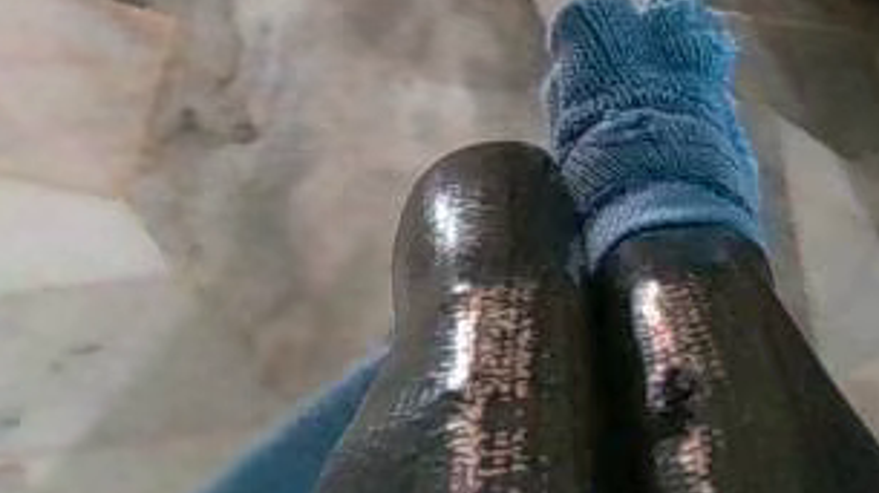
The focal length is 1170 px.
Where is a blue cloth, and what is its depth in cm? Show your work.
Location: (649, 148)
Opposite edges: (551, 135), (736, 109)
Apparent size = √((736 − 551)² + (135 − 109)²) = 187 px
True size ≈ 1.5 cm
Distance = focal length × true size ÷ apparent size = 1170 × 1.5 ÷ 187 = 9.4 cm
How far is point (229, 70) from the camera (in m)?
0.999
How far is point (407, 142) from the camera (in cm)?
102.1
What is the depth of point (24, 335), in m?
0.799
